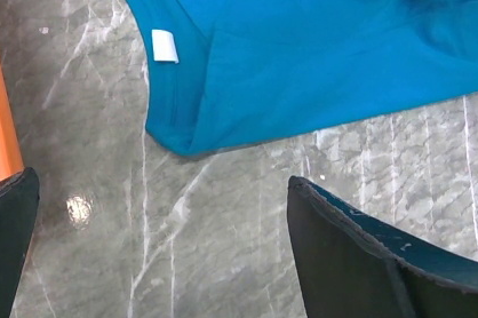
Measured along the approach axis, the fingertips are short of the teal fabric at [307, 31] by 9.3 in.
